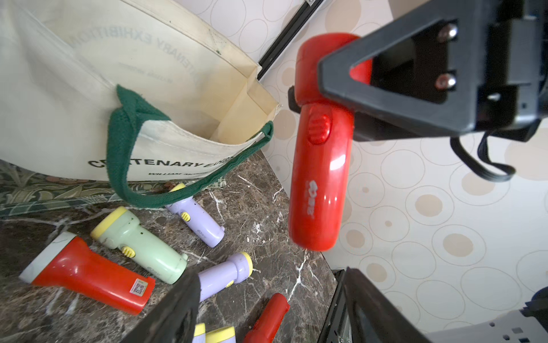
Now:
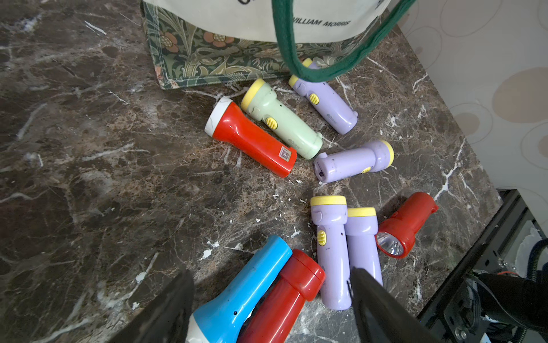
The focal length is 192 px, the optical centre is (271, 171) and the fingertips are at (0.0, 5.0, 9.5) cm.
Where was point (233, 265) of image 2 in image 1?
out of view
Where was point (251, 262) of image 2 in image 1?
out of view
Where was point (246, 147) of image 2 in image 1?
[85, 288]
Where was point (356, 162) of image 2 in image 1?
[219, 279]
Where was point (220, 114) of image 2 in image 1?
[51, 256]
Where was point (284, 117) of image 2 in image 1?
[144, 244]
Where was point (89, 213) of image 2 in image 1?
out of view
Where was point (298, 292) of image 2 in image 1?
out of view
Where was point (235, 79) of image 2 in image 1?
[92, 202]
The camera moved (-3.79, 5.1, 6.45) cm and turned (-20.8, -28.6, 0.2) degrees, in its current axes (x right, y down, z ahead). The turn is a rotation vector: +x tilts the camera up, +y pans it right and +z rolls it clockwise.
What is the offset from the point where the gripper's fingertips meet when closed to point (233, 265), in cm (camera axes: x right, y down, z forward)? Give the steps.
Same point in image 1: out of view, so can't triangulate
Depth by eye ≈ 22.1 cm
Right of the camera ≈ -4.3 cm
Down from the camera ≈ 10.1 cm
From the fingertips = (right, down, depth) - fingertips = (-4.3, 10.1, 22.1) - (0.0, 5.0, 9.5) = (-4.3, 5.1, 12.6) cm
Between the fingers? no
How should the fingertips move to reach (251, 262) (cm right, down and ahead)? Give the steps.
Same point in image 1: out of view, so can't triangulate
Depth by eye ≈ 20.4 cm
Right of the camera ≈ -2.1 cm
Down from the camera ≈ 9.0 cm
From the fingertips = (right, down, depth) - fingertips = (-2.1, 9.0, 20.4) - (0.0, 5.0, 9.5) = (-2.1, 4.0, 10.9) cm
Between the fingers? no
